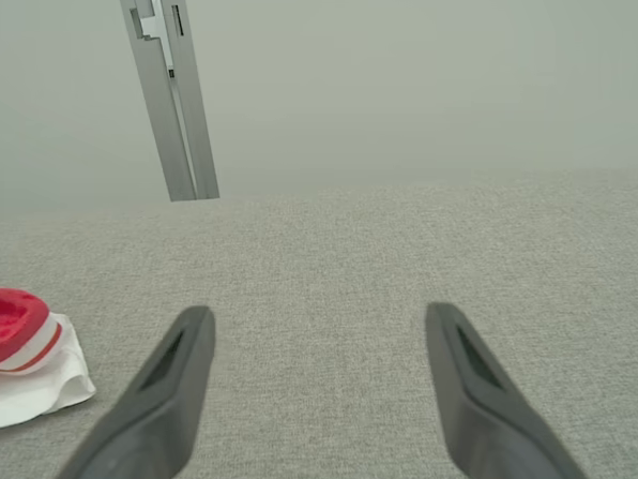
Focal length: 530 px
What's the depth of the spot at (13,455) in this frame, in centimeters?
22.6 cm

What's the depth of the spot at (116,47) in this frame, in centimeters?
69.9 cm

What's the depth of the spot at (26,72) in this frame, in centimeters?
70.9 cm

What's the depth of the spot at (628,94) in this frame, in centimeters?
74.4 cm

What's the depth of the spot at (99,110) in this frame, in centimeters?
73.5 cm

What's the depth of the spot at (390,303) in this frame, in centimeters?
30.8 cm

